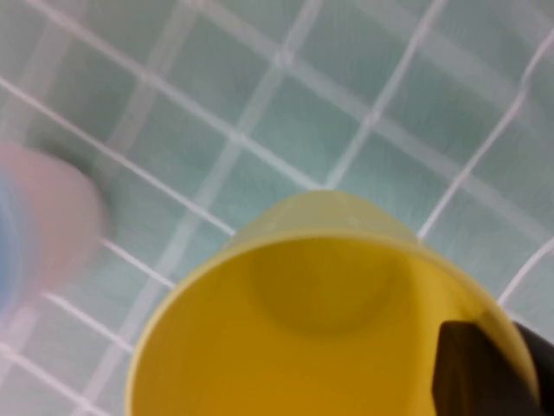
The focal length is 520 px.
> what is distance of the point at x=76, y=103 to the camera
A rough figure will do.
Around 27 cm.
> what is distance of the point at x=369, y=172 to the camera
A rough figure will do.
Around 26 cm.
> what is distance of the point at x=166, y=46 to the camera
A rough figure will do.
Around 26 cm.
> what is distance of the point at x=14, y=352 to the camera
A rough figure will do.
Around 29 cm.
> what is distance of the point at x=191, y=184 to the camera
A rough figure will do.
Around 27 cm.
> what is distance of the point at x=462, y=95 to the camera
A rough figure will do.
Around 24 cm.
